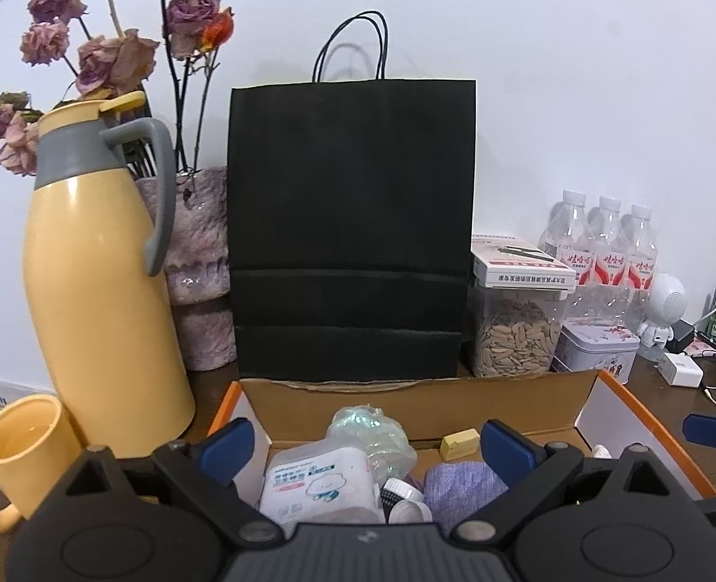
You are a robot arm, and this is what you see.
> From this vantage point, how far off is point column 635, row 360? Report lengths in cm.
about 43.5 cm
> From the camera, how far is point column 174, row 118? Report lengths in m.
about 0.431 m
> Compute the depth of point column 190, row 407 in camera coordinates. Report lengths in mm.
about 332 mm
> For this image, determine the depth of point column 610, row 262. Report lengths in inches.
about 16.3 in
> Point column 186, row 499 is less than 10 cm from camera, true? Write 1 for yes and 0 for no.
1
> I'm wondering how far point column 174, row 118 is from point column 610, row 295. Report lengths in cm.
about 64.9 cm
